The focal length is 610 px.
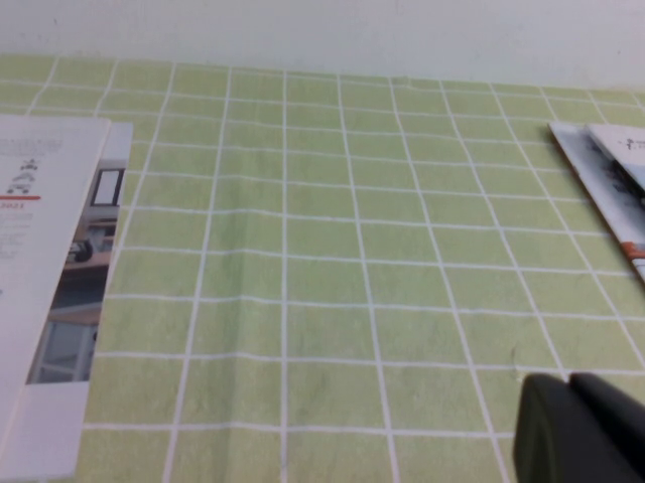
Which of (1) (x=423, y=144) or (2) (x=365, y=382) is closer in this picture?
(2) (x=365, y=382)

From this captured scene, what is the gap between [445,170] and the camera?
0.466 meters

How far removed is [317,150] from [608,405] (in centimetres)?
38.3

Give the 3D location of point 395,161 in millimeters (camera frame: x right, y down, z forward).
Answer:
(58, -72, 468)

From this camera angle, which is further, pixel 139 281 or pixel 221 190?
pixel 221 190

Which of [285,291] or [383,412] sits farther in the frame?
[285,291]

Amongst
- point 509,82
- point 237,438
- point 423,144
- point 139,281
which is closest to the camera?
point 237,438

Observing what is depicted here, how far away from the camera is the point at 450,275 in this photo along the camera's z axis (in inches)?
14.77

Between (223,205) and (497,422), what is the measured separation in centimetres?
21.3

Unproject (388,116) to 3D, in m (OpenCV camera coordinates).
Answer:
(0.058, -0.118, 0.521)

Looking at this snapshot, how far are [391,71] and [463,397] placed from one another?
0.359 metres

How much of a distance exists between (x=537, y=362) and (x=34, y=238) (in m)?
0.287

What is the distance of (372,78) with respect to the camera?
22.45 inches

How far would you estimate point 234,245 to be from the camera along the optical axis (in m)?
0.372

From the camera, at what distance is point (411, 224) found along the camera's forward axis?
0.410m

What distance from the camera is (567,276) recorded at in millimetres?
387

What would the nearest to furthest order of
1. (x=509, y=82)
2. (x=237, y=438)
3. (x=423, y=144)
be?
1. (x=237, y=438)
2. (x=423, y=144)
3. (x=509, y=82)

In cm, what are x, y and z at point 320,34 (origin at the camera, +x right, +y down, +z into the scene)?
(0.1, -19.4, 54.1)

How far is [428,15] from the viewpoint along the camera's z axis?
537mm

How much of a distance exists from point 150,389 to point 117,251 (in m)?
0.102

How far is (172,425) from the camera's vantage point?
0.274 m

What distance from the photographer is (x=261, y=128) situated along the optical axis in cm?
48.1
